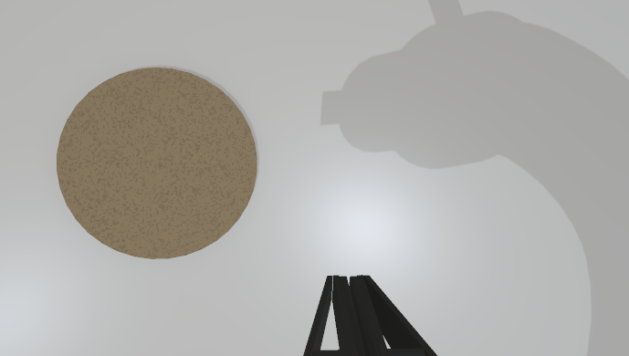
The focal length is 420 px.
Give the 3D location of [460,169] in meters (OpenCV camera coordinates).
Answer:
(0.091, -0.006, 0.272)

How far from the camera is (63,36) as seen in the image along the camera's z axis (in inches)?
7.92

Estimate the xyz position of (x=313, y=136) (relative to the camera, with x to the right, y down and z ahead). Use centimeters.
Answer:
(-0.1, -2.4, 24.2)

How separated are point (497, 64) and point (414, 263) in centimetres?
13.6

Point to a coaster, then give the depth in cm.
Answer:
[156,162], 21.5 cm

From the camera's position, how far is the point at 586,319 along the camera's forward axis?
312 mm

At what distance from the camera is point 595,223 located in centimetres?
30.6

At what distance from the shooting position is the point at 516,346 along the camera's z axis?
0.296 m

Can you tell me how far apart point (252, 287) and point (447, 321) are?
0.427 ft

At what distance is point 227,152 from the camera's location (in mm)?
225

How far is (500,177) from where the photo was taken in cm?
28.1

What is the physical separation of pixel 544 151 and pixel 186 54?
235 millimetres

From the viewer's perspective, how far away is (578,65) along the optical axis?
29.0cm

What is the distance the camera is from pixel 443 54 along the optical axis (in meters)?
0.261

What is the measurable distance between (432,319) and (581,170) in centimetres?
14.5
